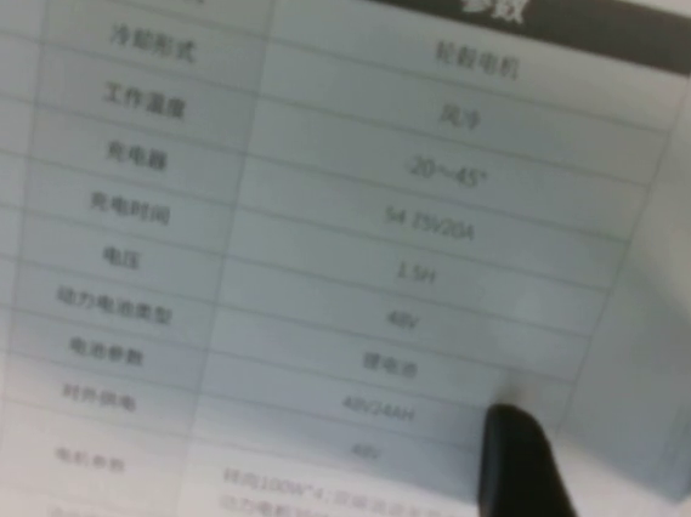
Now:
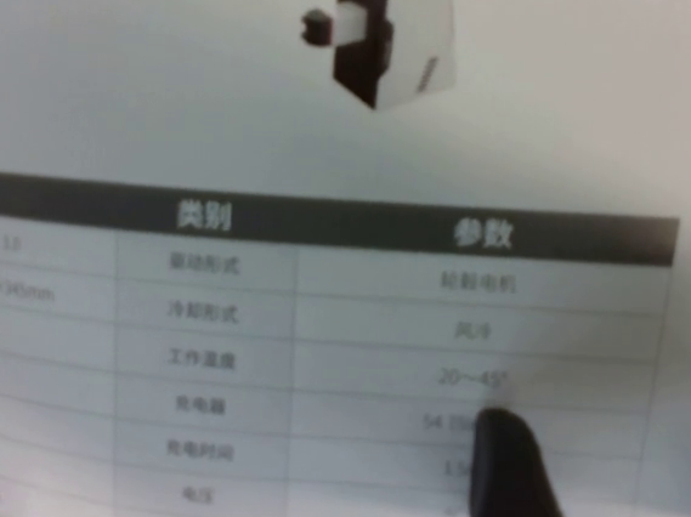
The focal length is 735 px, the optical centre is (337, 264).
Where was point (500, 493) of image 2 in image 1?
on the gripper
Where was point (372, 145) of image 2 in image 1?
out of view
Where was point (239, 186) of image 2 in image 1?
out of view
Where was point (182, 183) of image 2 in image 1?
out of view
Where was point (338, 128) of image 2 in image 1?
out of view
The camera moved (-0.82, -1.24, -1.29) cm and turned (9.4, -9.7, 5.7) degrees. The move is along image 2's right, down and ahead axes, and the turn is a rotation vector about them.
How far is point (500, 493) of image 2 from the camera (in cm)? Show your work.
In image 1: it moves with the camera, so can't triangulate
Depth ≈ 9.0 cm
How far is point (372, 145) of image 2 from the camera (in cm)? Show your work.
In image 1: out of view, so can't triangulate
Depth ≈ 12.8 cm
